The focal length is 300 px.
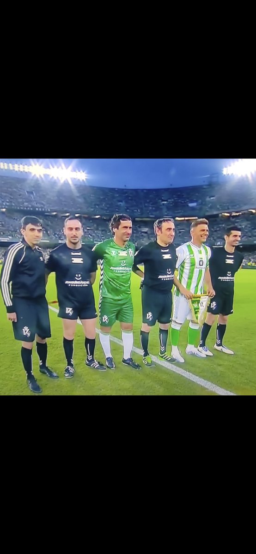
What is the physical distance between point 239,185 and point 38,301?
1956mm

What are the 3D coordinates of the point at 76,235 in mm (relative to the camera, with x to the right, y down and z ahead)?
(-419, -339, 2420)

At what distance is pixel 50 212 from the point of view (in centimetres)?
244

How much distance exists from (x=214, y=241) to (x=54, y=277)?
4.63ft

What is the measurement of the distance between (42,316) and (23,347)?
0.33m

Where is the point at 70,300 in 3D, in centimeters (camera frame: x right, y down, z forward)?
(-48, 20, 247)

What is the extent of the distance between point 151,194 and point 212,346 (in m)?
1.49

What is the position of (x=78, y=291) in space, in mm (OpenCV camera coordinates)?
(-410, 121, 2461)

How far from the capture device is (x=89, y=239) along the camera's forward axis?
2.45 metres

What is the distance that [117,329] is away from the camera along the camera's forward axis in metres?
2.63

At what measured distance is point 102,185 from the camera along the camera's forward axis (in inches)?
97.9

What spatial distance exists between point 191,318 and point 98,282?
90 cm

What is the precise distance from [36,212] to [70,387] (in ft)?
4.92

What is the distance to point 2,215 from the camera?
2.47 meters

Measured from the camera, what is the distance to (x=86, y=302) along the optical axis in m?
2.49

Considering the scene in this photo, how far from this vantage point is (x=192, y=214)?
2.53 m

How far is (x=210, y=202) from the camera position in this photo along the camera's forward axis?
2539 millimetres

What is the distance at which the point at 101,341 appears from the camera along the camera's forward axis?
2.57 meters
